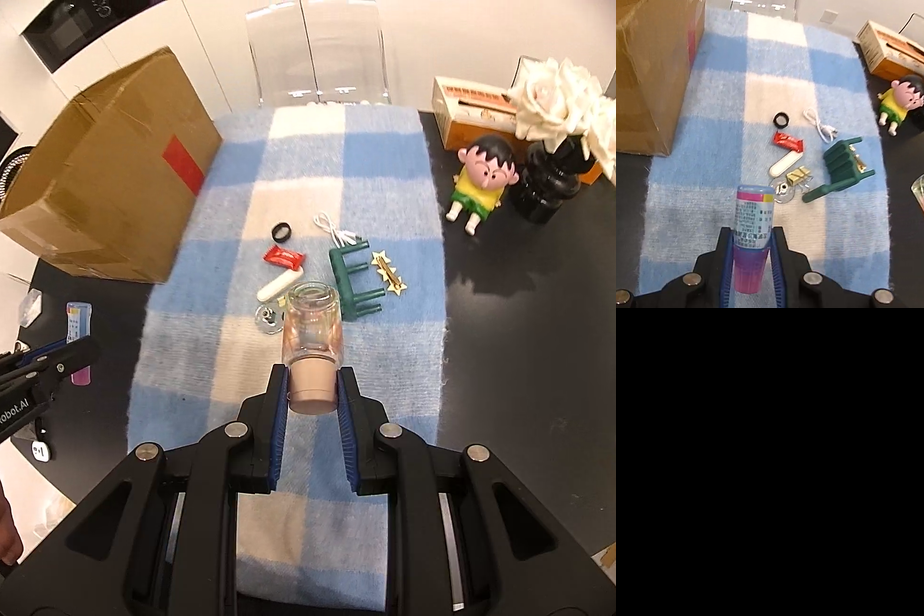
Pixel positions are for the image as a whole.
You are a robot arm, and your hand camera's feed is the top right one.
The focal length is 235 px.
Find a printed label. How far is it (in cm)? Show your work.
Location: (753, 227)
Edge pixels: (735, 219), (771, 222)
Size in the image = sqrt((771 - 735)^2 + (222 - 219)^2) = 36 px
Actual size ≈ 1.7 cm
Depth = focal length * actual size / size in the image = 235 * 1.7 / 36 = 11.1 cm
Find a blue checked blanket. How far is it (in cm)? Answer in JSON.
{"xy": [708, 112], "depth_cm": 34.7}
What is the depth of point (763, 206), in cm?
10.9
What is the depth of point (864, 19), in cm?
107.3
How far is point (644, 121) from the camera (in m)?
0.220
